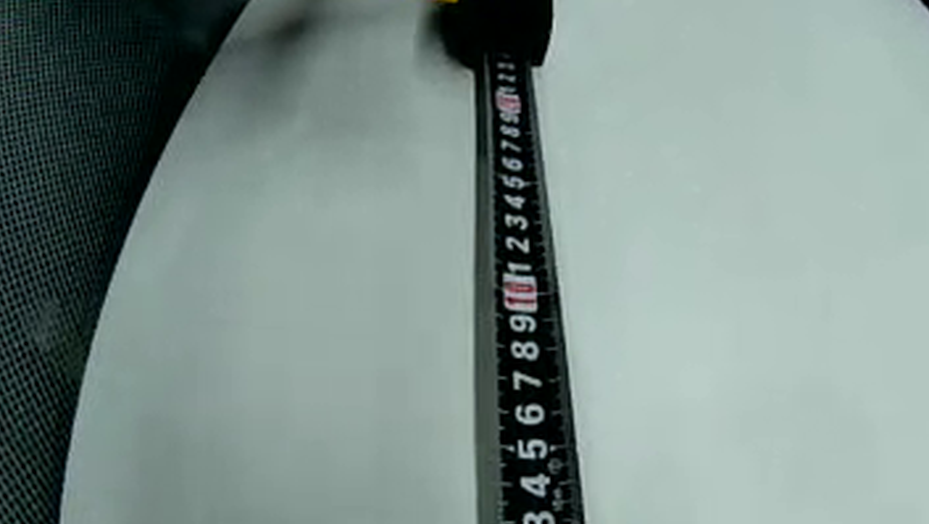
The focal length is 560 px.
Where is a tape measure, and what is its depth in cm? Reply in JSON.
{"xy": [532, 496], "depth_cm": 13.8}
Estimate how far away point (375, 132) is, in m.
0.223
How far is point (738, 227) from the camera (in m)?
0.201
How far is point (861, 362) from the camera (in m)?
0.175
